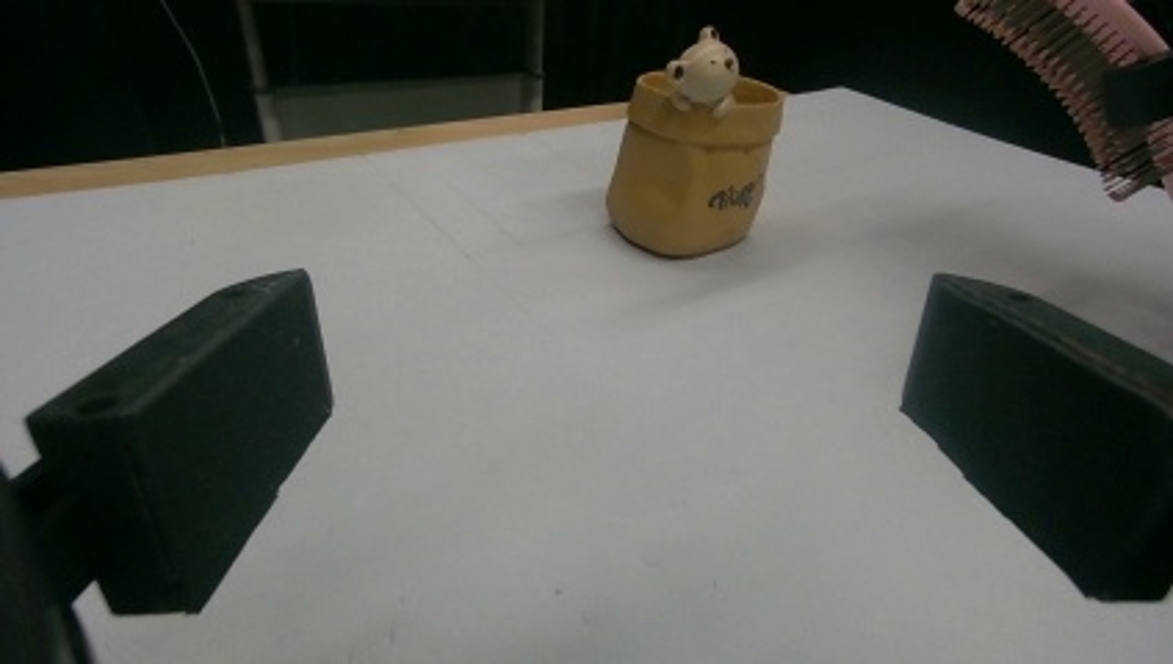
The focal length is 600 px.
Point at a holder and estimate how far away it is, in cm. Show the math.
Pixel: (695, 167)
Endpoints: (621, 147), (761, 180)
Span in the image = √((761 − 621)² + (180 − 147)²) = 144 px
Actual span ≈ 7.3 cm
Depth = focal length × actual span ÷ span in the image = 600 × 7.3 ÷ 144 = 30.4 cm
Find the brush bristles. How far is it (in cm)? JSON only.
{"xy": [1074, 65], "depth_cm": 23.6}
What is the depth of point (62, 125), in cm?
126.5
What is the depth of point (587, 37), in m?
2.172
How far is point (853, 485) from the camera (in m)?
0.196
